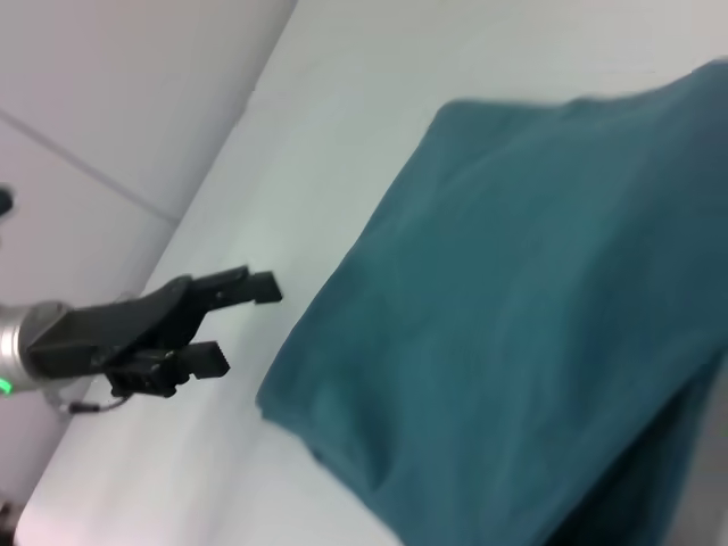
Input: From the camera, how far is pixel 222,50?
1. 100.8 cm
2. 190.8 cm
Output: 1
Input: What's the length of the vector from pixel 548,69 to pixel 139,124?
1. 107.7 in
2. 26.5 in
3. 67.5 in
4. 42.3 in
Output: 2
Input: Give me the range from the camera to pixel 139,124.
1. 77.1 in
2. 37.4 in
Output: 2
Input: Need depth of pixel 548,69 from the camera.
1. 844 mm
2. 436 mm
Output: 2
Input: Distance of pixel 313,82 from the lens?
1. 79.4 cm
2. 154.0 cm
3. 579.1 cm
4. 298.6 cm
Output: 1
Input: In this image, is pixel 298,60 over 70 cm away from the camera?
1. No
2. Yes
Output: 2
